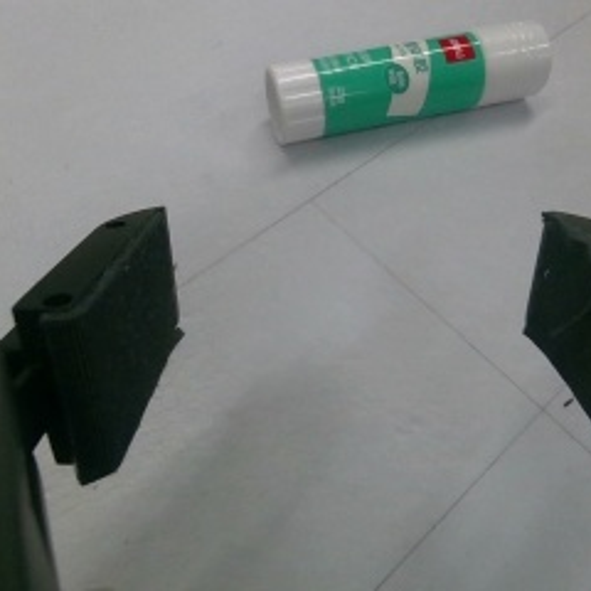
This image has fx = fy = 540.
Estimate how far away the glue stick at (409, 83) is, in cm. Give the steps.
Physical size ≈ 2.4 cm
Opposite edges: (402, 41), (416, 117)
Size in the image = √((416 − 402)² + (117 − 41)²) = 77 px
Depth = focal length × physical size / size in the image = 540 × 2.4 / 77 = 16.8 cm
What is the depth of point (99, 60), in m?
0.204
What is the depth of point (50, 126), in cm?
18.6
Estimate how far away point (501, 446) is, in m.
0.135
